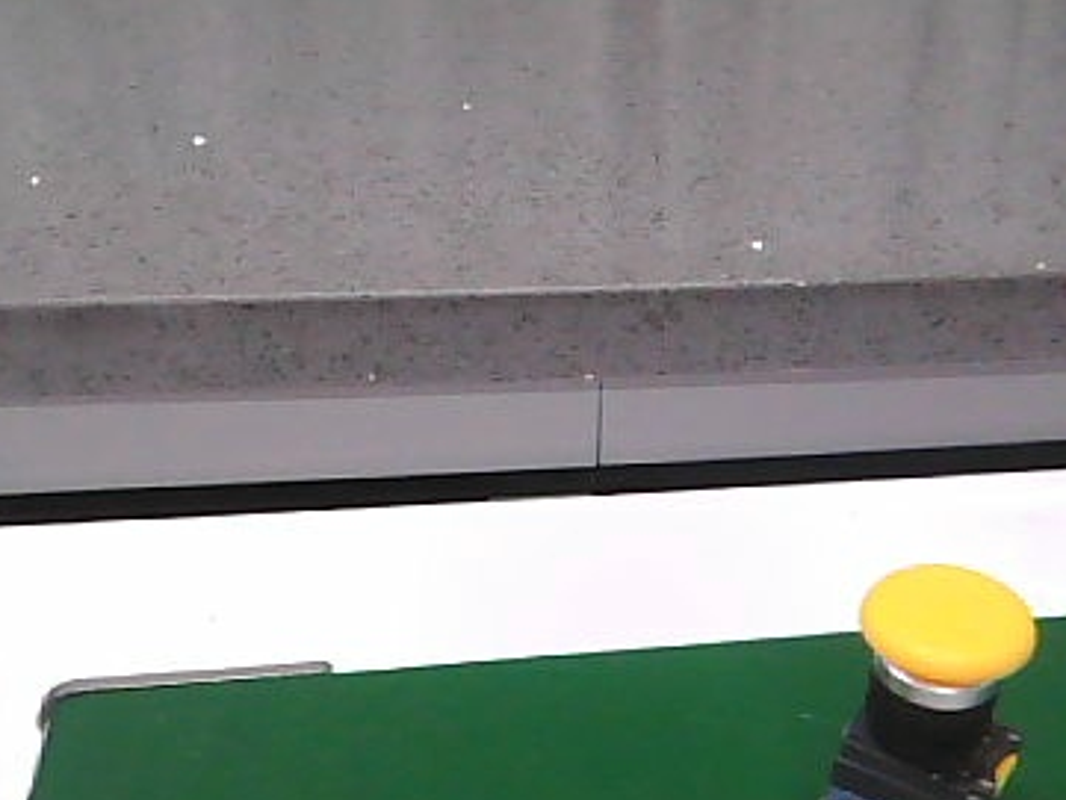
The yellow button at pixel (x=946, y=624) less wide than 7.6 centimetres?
Yes
